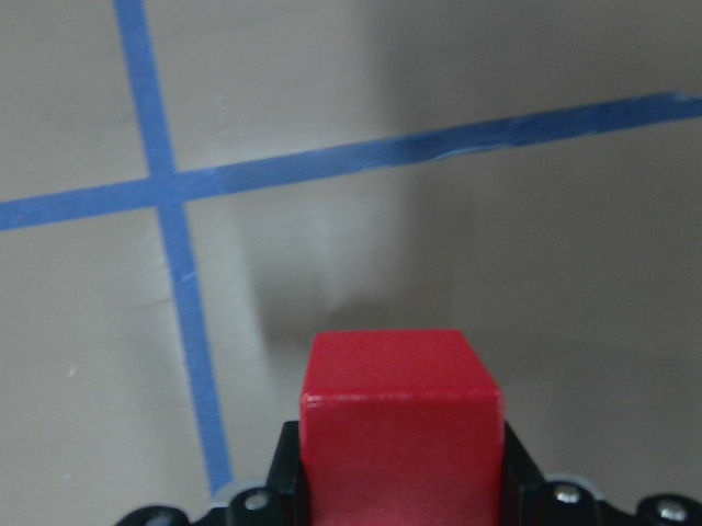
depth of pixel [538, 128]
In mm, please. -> Along the camera's viewing axis, pixel [538, 128] is 173 millimeters out.
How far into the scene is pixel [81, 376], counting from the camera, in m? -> In camera coordinates, pixel [81, 376] has a depth of 0.191 meters.
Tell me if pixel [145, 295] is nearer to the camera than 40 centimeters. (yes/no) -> yes
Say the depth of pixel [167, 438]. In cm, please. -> Pixel [167, 438] is at a depth of 19.5 centimeters.
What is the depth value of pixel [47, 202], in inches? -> Pixel [47, 202] has a depth from the camera of 7.1 inches.
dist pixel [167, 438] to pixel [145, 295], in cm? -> The direct distance between pixel [167, 438] and pixel [145, 295] works out to 5.7 centimeters.
